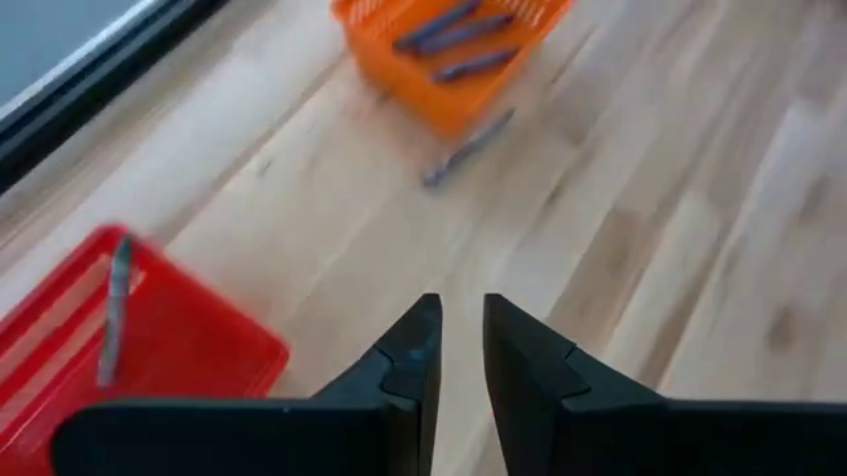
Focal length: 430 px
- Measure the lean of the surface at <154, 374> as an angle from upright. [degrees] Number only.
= 89
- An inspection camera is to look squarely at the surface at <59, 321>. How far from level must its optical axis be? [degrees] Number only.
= 9
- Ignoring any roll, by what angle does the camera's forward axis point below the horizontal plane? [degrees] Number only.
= 72
